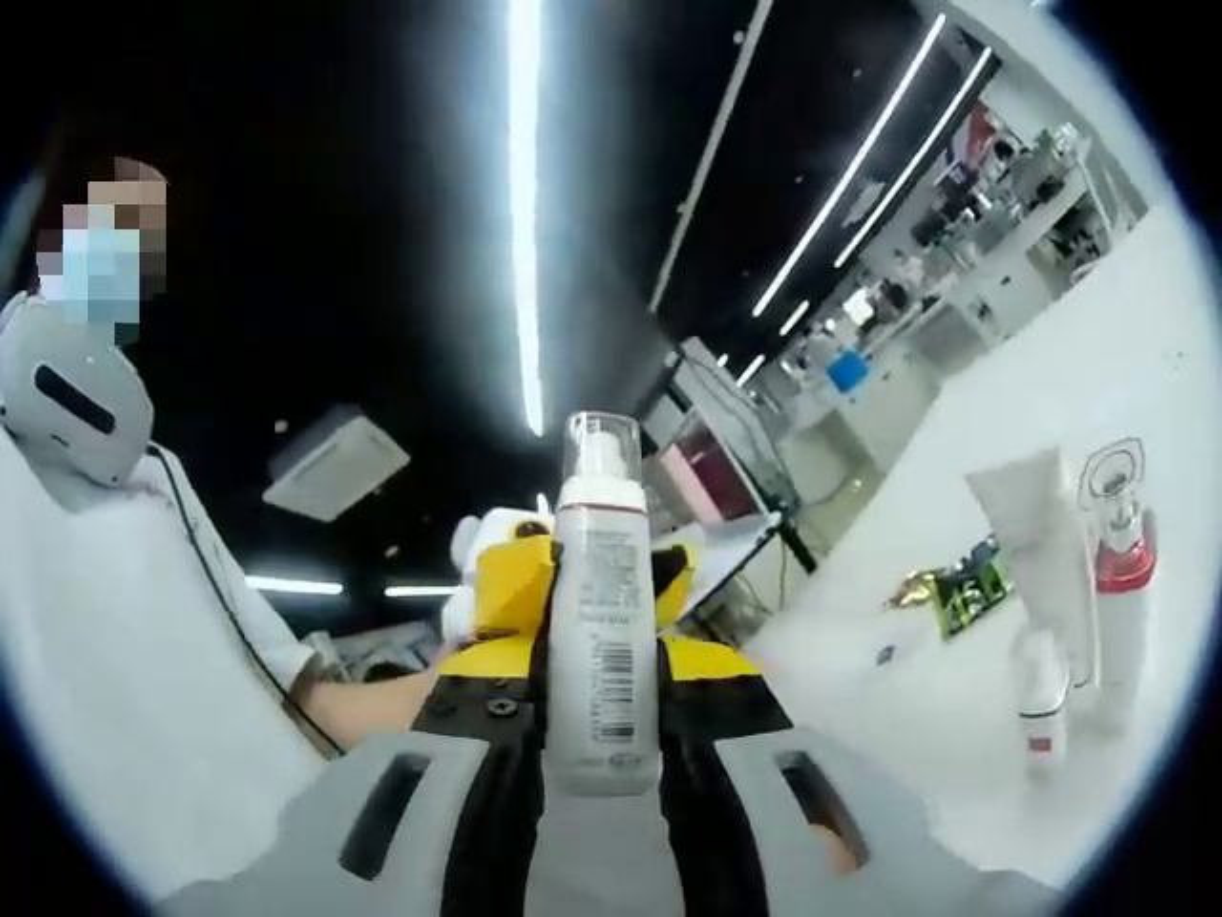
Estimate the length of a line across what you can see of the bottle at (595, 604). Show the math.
Real size: about 2.7 cm
Opposite edges: (552, 604), (652, 604)
Size in pixels = 652 - 552 = 100 px
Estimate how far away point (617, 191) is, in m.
2.297
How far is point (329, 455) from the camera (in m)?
2.212
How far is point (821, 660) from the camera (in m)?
0.396
